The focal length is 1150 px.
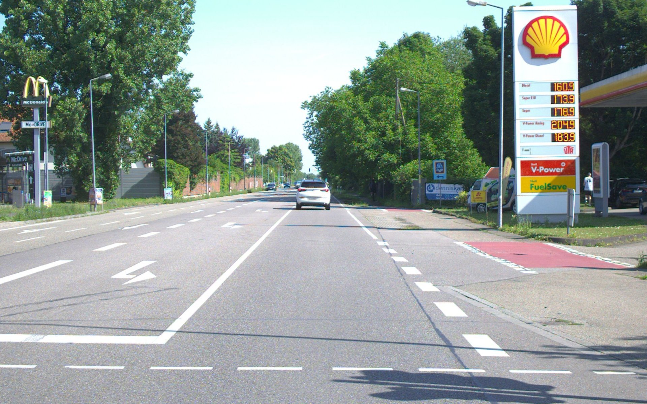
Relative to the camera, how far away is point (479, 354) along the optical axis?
406 inches

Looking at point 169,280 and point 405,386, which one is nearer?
point 405,386

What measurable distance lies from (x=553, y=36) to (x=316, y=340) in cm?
2766

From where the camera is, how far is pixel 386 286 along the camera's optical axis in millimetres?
16461

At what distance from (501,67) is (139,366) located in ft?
197

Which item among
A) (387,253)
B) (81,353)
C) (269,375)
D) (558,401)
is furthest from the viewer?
(387,253)

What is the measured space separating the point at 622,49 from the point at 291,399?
63.6 metres

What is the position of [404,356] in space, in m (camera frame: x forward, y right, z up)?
(9.95, 0.72, -1.36)

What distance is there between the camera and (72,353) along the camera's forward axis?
10.0 m

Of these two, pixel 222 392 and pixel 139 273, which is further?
pixel 139 273

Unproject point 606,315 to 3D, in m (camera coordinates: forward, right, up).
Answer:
(13.09, 3.23, -1.33)

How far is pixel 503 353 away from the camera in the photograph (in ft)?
34.1

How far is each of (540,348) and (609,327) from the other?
5.47ft

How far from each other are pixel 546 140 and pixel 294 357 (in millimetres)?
28272

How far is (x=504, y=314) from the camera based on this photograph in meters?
13.3

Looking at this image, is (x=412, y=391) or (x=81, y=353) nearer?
(x=412, y=391)

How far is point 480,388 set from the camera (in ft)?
27.8

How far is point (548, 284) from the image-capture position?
1712cm

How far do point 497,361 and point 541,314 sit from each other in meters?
3.63

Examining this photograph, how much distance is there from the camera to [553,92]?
121 ft

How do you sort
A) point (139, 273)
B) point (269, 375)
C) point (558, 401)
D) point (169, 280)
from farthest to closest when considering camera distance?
point (139, 273) → point (169, 280) → point (269, 375) → point (558, 401)

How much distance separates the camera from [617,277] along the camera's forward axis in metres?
18.2

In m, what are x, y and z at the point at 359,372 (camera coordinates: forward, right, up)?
(9.19, 0.31, -1.38)
